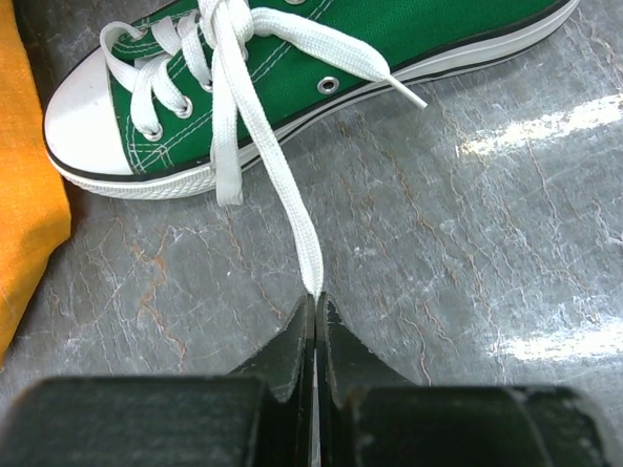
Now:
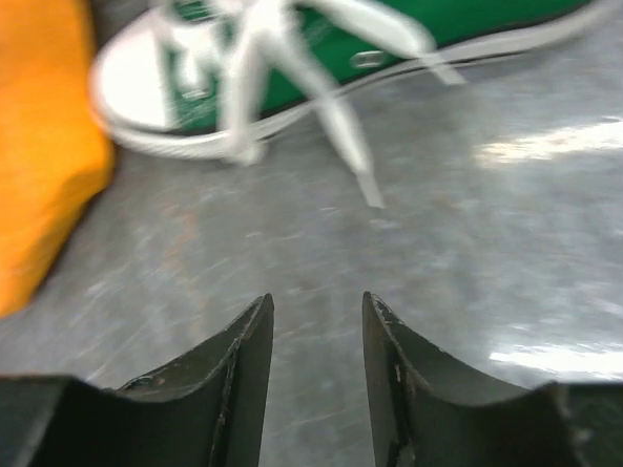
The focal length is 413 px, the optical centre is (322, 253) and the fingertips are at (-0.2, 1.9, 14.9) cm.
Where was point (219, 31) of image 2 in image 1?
[174, 67]
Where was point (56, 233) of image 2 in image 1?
[22, 290]
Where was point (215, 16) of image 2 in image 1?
[167, 51]
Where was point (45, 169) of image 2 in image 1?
[4, 226]
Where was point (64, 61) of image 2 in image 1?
[15, 112]
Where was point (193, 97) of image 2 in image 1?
[154, 137]
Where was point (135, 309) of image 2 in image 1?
[115, 360]
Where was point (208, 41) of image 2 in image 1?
[164, 79]
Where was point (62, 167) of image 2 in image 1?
[21, 222]
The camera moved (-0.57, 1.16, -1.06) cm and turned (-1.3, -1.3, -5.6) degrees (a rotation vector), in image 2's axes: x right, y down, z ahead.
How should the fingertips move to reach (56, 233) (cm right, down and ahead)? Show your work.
In image 1: (22, 290)
Lens distortion: small
Without the rotation = (22, 290) rotated by (1.3, 1.3, 5.6) degrees = (35, 252)
Parallax in x = 35 - 56 = -21 px
Pixels from centre = 35 - 322 = -287 px
Depth = (focal length × move right - pixels from centre × move ahead) / parallax = (413 × (-0.57) - (-287) × (-1.06)) / (-21) = (-235.41 - 304.22) / (-21) = -539.63 / (-21) = 25.7 cm
Right of the camera ≈ -16.8 cm
Down from the camera ≈ -1.3 cm
From the fingertips = (right, down, depth) - fingertips = (-16.8, -1.3, 25.7) - (-0.2, 1.9, 14.9) = (-16.6, -3.2, 10.8) cm
Between the fingers? no
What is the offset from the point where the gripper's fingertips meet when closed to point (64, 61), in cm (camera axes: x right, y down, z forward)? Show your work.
In image 1: (15, 112)
Lens distortion: small
Without the rotation = (15, 112) rotated by (1.3, 1.3, 5.6) degrees = (42, 75)
Parallax in x = 42 - 64 = -22 px
Pixels from centre = 42 - 322 = -280 px
Depth = (focal length × move right - pixels from centre × move ahead) / parallax = (413 × (-0.57) - (-280) × (-1.06)) / (-22) = (-235.41 - 296.8) / (-22) = -532.21 / (-22) = 24.2 cm
Right of the camera ≈ -15.3 cm
Down from the camera ≈ -11.4 cm
From the fingertips = (right, down, depth) - fingertips = (-15.3, -11.4, 24.2) - (-0.2, 1.9, 14.9) = (-15.1, -13.3, 9.3) cm
Between the fingers? no
